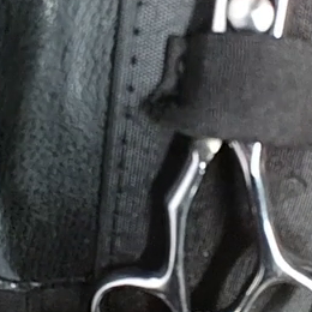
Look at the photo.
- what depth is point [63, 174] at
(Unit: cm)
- approx. 7.9 cm
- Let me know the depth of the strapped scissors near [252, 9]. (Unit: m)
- approx. 0.065 m
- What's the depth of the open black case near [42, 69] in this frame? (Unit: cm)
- approx. 7.0 cm
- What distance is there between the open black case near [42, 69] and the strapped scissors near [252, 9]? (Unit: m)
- approx. 0.039 m
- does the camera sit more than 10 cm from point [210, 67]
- nope
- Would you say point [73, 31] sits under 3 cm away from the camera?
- nope
